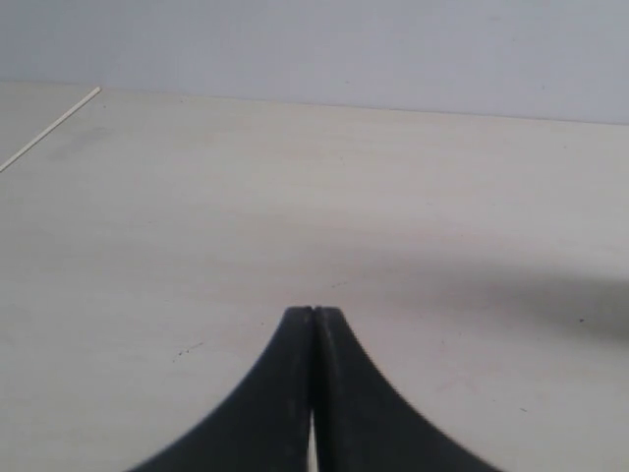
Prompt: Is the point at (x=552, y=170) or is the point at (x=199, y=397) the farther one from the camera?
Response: the point at (x=552, y=170)

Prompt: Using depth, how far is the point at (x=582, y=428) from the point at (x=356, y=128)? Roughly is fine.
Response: 0.42 m

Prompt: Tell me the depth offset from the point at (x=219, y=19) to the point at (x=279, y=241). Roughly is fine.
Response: -0.19 m

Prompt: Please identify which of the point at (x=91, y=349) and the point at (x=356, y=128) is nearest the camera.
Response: the point at (x=91, y=349)

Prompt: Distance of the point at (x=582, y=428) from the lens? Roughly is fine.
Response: 0.29 m

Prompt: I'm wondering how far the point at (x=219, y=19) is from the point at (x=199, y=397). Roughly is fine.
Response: 0.48 m

